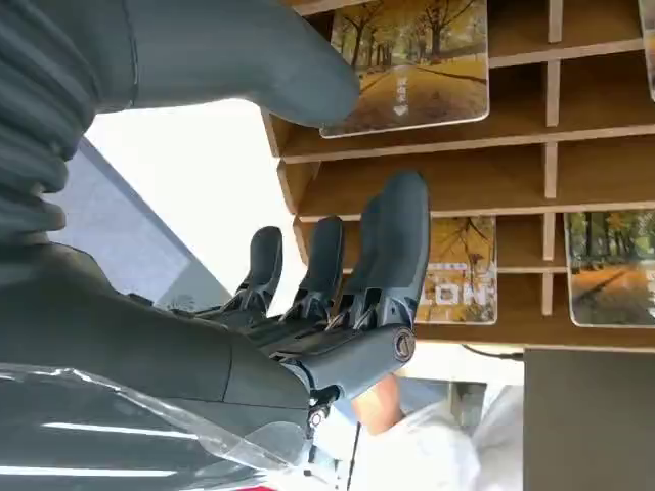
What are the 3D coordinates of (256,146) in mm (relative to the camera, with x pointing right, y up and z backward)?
(-49, 69, -315)

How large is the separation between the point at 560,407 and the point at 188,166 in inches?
12.95

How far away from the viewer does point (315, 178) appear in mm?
189

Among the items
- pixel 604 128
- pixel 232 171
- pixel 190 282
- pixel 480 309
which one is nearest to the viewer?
pixel 604 128

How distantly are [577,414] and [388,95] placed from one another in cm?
27.6

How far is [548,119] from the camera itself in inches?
5.22

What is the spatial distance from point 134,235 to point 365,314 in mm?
2091

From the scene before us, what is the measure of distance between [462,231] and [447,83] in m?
0.06

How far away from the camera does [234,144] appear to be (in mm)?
319

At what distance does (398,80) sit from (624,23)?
6.5 centimetres

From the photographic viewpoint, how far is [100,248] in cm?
218.6

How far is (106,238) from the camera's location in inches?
82.75

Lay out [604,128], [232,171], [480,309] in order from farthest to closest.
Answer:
[232,171], [480,309], [604,128]

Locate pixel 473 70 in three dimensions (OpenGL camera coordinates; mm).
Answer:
(43, 52, -128)

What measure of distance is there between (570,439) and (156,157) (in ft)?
1.17

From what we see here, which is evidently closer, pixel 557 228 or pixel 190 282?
pixel 557 228

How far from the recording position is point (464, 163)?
0.17 m

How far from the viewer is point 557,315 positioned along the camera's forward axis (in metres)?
0.17

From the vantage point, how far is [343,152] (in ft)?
0.52

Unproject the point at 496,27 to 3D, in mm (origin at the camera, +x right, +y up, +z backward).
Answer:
(54, 69, -136)

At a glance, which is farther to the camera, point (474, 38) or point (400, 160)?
point (400, 160)

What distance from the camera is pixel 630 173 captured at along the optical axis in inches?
5.59
